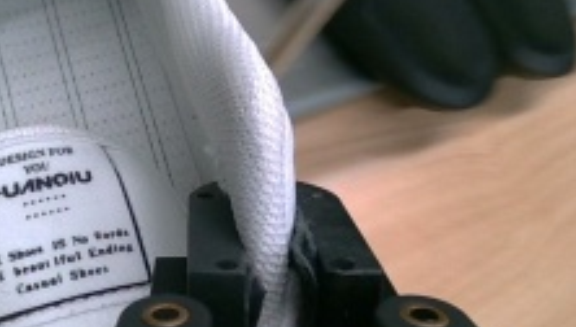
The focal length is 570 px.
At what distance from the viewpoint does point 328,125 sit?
1.005ft

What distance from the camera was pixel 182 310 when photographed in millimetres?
72

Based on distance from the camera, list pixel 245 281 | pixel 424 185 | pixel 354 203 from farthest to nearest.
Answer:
pixel 424 185 → pixel 354 203 → pixel 245 281

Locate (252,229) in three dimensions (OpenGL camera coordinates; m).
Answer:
(-0.006, -0.011, -0.091)

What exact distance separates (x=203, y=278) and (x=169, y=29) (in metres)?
0.068

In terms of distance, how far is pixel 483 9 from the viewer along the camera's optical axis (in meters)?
0.353

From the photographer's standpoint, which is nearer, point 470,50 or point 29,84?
point 29,84

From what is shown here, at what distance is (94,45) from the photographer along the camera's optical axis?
6.72 inches

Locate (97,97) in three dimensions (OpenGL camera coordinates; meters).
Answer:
(-0.057, 0.020, -0.165)

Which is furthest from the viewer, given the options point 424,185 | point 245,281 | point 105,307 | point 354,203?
point 424,185

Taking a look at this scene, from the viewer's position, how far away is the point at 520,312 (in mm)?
316

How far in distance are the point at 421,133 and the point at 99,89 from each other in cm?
21.7

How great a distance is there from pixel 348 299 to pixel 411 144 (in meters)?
0.259

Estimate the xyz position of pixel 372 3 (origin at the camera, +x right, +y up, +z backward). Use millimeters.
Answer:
(41, 80, -304)

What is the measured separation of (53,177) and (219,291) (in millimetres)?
79

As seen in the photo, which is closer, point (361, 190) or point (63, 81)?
point (63, 81)

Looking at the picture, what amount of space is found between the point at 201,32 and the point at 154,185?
0.165 ft

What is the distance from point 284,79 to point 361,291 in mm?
225

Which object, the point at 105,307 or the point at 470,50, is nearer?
the point at 105,307

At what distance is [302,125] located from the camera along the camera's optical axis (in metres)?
0.298

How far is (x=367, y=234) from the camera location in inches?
11.34

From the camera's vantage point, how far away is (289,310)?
0.287 feet

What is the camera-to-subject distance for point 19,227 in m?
0.121
